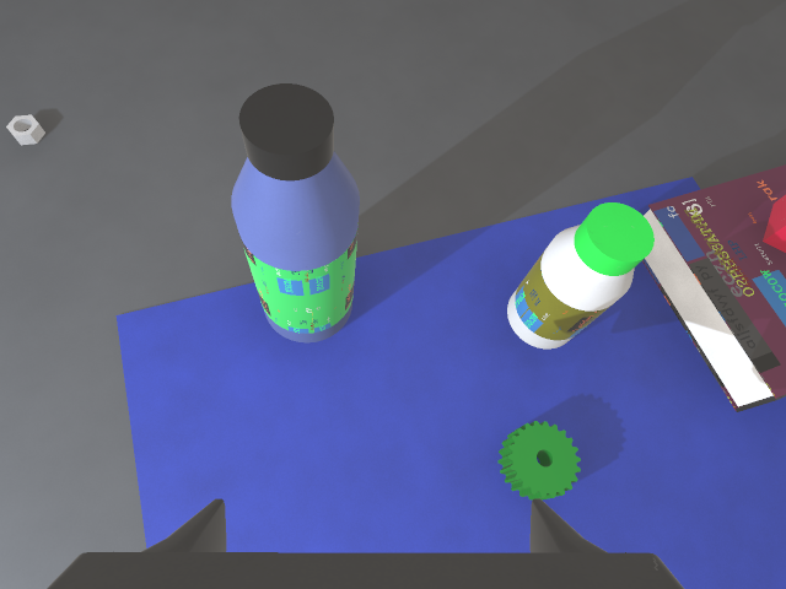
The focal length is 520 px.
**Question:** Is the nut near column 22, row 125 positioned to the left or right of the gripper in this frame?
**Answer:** left

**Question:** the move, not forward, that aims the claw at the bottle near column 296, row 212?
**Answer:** left by 30 mm; up by 95 mm

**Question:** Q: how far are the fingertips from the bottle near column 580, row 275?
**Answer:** 142 mm

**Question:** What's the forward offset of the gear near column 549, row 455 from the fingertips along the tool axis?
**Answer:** 100 mm

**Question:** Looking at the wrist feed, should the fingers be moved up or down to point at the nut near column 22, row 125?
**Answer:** up

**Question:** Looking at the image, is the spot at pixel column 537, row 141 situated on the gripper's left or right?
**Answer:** right

